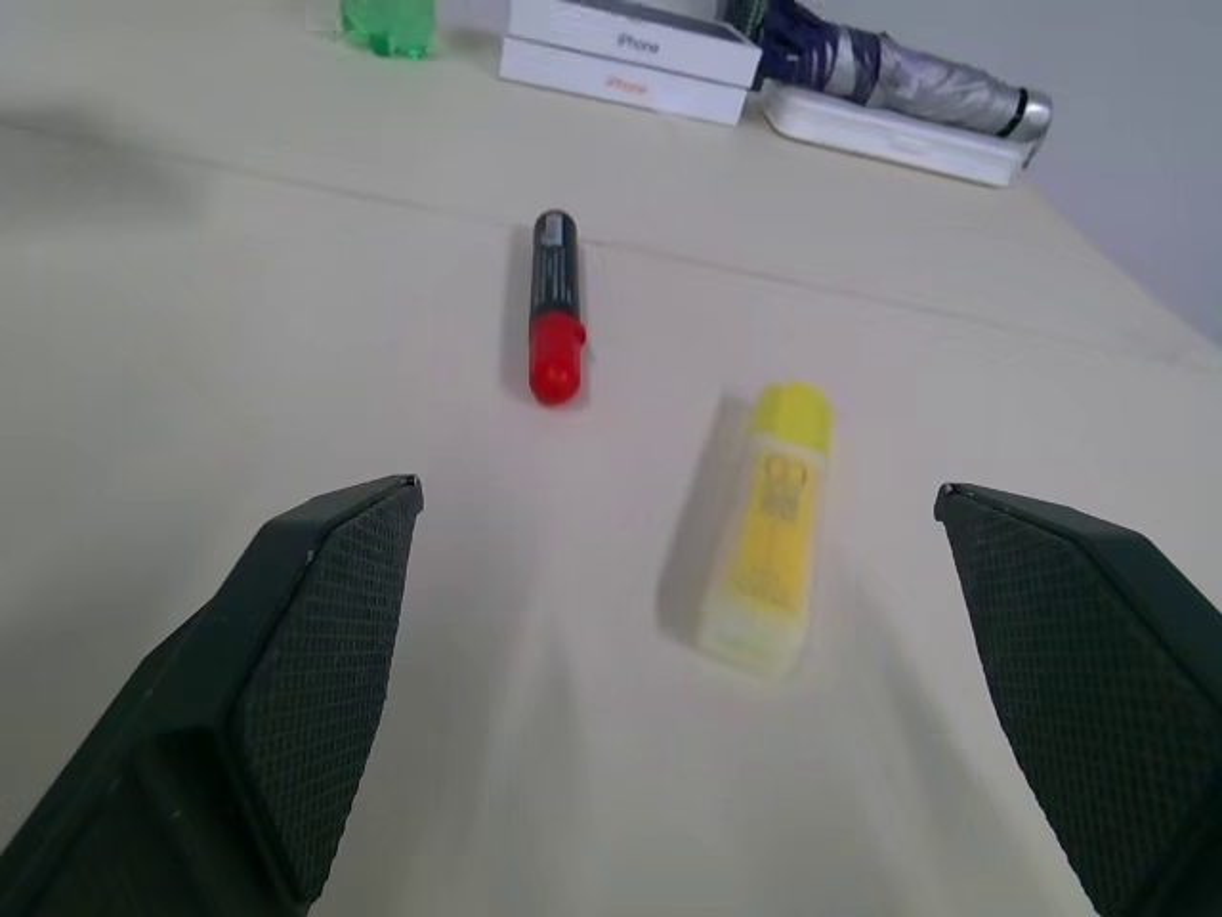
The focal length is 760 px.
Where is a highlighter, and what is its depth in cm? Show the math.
Pixel: (766, 526)
Edge pixels: (730, 516), (814, 538)
Size in the image = √((814 - 730)² + (538 - 516)²) = 87 px
Physical size ≈ 2.1 cm
Distance = focal length · physical size / size in the image = 760 · 2.1 / 87 = 18.3 cm
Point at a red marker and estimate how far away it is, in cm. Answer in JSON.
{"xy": [554, 329], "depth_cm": 23.7}
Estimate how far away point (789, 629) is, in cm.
16.5
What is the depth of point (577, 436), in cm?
21.6
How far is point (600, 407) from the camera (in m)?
0.230
